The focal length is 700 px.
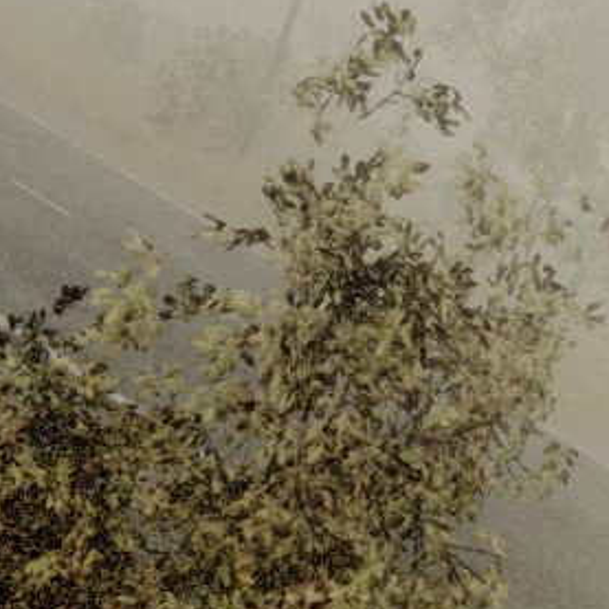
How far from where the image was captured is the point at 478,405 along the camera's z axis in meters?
6.39

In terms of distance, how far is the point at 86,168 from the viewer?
1807 centimetres

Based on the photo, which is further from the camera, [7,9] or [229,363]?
[7,9]

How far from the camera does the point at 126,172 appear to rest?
19.1 m

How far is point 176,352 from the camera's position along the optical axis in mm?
12130

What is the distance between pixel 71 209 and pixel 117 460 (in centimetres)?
1107

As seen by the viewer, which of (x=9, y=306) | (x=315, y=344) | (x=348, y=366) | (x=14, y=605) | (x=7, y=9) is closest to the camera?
(x=315, y=344)

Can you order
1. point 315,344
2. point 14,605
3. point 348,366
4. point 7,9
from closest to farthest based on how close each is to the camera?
point 315,344 → point 348,366 → point 14,605 → point 7,9

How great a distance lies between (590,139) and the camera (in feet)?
56.0

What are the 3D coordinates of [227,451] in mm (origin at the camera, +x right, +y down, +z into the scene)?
(-1064, 2209, 10325)

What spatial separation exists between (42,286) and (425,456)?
9010mm

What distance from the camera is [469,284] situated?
17.7 ft

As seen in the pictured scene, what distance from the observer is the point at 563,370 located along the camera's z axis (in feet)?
60.6

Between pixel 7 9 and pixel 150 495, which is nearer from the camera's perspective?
pixel 150 495

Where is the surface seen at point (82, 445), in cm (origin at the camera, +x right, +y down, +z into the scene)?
(-158, 106, 531)

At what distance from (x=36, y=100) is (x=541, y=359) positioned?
63.7 ft

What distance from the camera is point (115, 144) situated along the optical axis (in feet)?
69.5

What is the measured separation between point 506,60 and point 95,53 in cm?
1753

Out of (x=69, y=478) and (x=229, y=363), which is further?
(x=229, y=363)

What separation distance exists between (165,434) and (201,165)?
59.4 ft

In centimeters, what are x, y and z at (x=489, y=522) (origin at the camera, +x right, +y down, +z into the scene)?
(302, 356, 1077)

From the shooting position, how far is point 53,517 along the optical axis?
4911 mm
